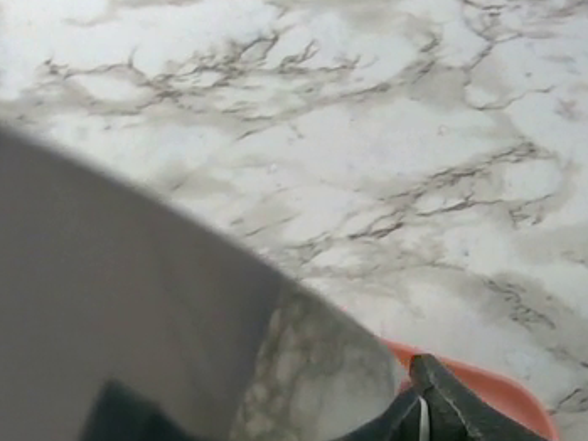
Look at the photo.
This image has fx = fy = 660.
the spot at (206, 127) range from camera = 40.4 centimetres
estimated depth of the spot at (352, 150) = 39.0 centimetres
camera range to the spot at (319, 111) = 40.8 centimetres
which farther the spot at (511, 21) vs the spot at (246, 196) = the spot at (511, 21)
direct distance the spot at (521, 214)–the spot at (511, 21) = 15.6 centimetres
closer: the spot at (267, 79) or the spot at (521, 214) = the spot at (521, 214)
